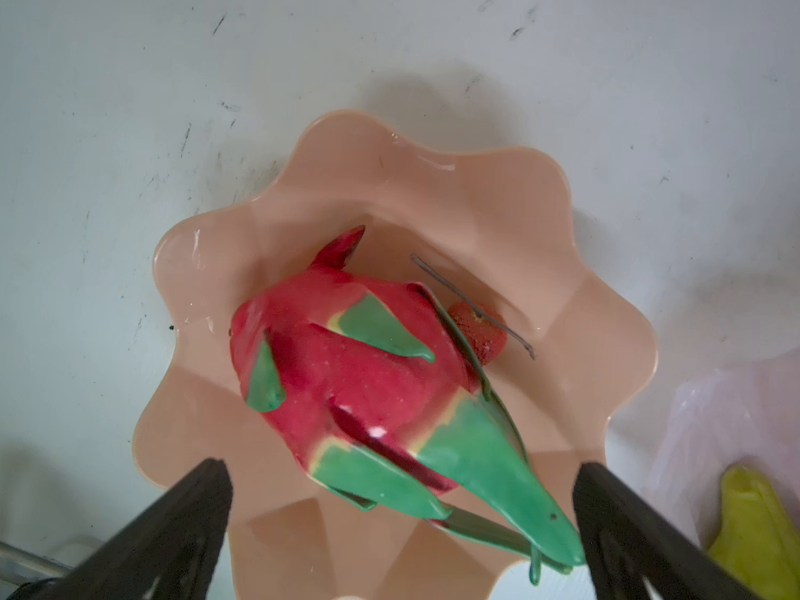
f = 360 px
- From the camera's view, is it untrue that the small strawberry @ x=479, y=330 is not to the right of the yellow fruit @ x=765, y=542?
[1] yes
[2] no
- 2
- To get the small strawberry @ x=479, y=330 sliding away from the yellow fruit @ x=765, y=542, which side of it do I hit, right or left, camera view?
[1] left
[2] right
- 2
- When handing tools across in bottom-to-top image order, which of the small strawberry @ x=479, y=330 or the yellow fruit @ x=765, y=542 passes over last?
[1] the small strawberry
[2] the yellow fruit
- 1
